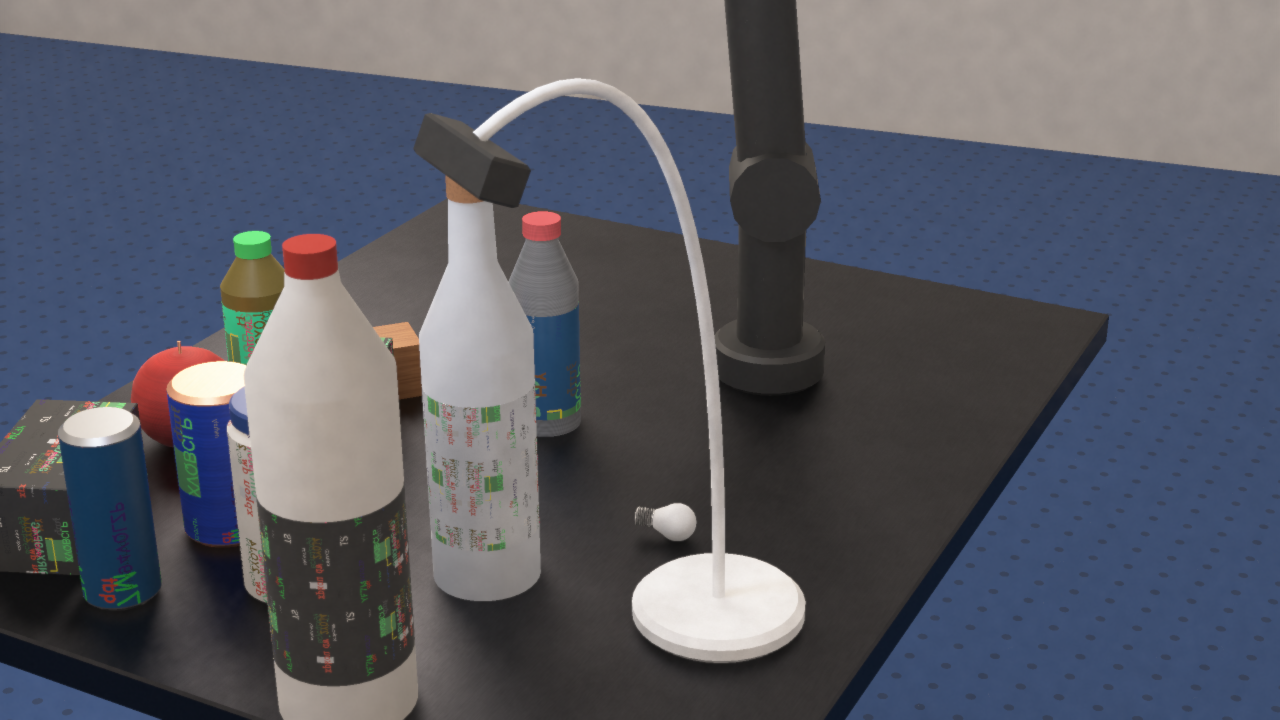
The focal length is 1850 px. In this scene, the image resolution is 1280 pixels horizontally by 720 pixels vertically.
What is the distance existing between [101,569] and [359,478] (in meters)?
0.282

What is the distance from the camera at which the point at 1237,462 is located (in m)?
2.806

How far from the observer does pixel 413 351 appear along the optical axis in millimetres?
1545

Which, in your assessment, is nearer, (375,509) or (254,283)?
(375,509)

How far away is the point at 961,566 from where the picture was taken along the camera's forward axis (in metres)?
2.543

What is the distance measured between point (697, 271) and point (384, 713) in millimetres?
334

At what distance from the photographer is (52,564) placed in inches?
51.52

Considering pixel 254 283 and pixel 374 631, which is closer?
pixel 374 631

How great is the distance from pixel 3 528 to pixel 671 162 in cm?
56.0

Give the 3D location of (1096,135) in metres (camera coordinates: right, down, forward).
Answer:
(0.997, -0.490, 4.048)

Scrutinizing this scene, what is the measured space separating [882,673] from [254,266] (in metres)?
1.112

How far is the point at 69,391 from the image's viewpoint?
9.968 feet

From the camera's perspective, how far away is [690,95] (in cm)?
435.0

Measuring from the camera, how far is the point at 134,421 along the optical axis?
1.236 m

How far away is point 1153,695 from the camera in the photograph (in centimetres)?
227.4

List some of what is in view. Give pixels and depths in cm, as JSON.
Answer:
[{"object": "bulb", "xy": [668, 520], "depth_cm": 133.6}]

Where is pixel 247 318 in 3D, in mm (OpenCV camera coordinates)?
(-324, -34, 1528)
